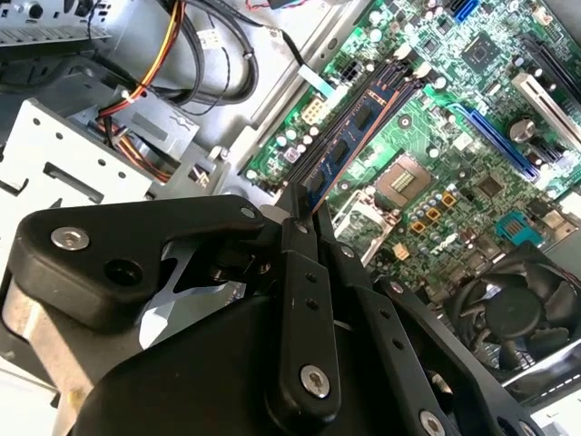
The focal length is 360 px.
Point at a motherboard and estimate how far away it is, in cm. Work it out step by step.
Position in the image: (437, 138)
Opposite edges: (340, 49), (575, 227)
Size in pixels = √((575 − 340)² + (227 − 49)²) = 295 px
Physical size ≈ 25.2 cm
Depth = focal length × physical size ÷ size in pixels = 360 × 25.2 ÷ 295 = 30.8 cm
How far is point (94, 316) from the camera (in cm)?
6.4
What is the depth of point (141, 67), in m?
0.29
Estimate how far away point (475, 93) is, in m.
0.29
